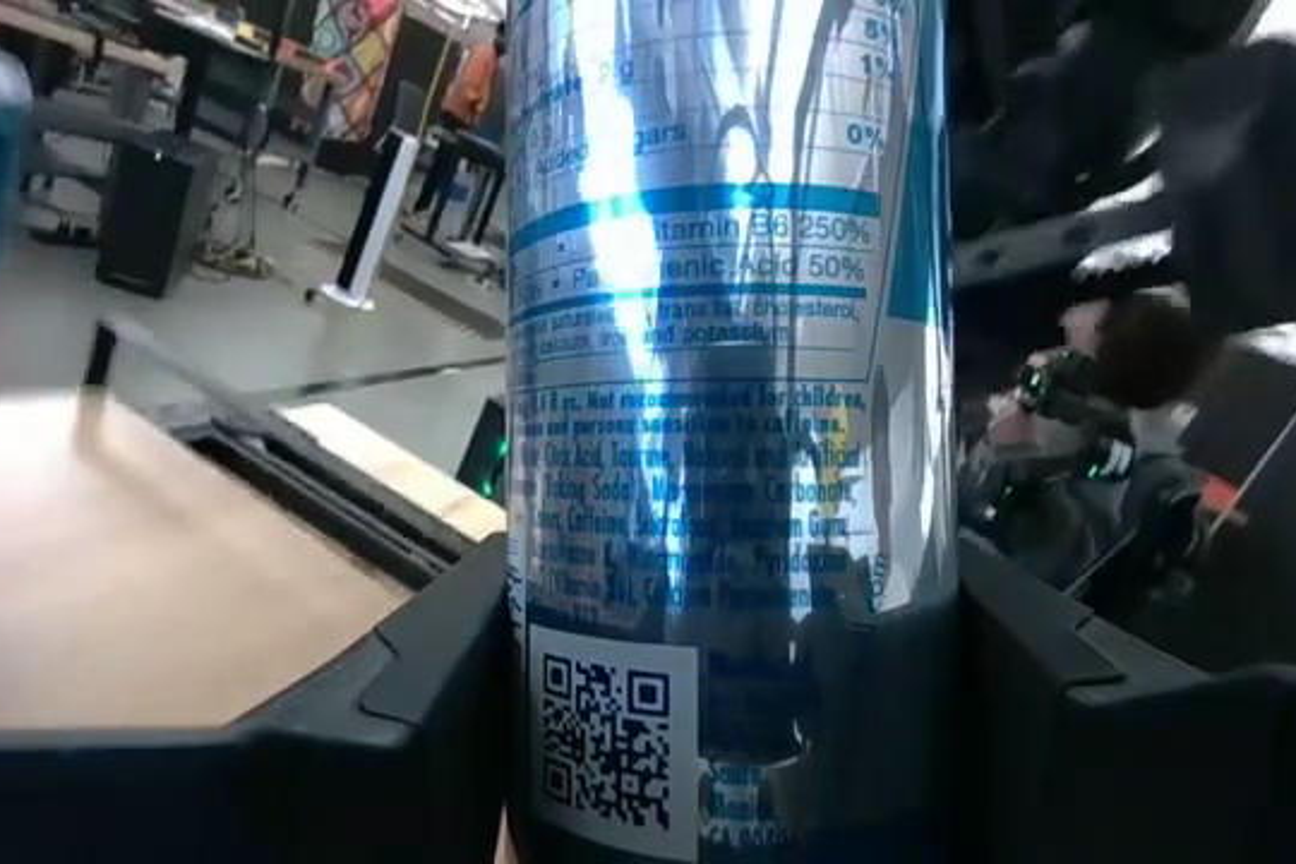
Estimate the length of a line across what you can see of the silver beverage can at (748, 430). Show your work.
Physical size ~ 4.7 cm
Edges: (513, 433), (952, 429)
Size in pixels = sqrt((952 - 513)**2 + (433 - 429)**2) = 439 px
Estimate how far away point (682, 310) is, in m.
0.073
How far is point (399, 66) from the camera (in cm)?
504.9
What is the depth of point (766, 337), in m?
0.073
